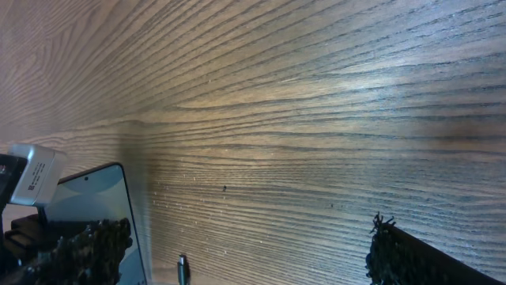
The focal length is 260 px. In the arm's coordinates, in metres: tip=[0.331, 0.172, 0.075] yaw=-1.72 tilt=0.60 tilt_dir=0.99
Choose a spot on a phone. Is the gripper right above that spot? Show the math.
Phone: at (90, 198)
Spot straight below the gripper: (320, 174)
Error right in the image: about -0.185 m
Error up in the image: about -0.039 m
Image right, in the arm's axes = (cos(yaw), sin(yaw)) = (cos(-1.72), sin(-1.72)) = (-0.149, -0.989)
Image up, in the arm's axes = (-sin(yaw), cos(yaw)) = (0.989, -0.149)
Move = error right * image right + error up * image up = -0.185 * (-0.149, -0.989) + (-0.039) * (0.989, -0.149) = (-0.011, 0.189) m
Goal = tip + move = (0.331, 0.172) + (-0.011, 0.189) = (0.320, 0.361) m
Distance to move = sqrt((-0.011)^2 + 0.189^2) = 0.189 m
Lined up (within 0.02 m)? 0.189 >= 0.02, so no
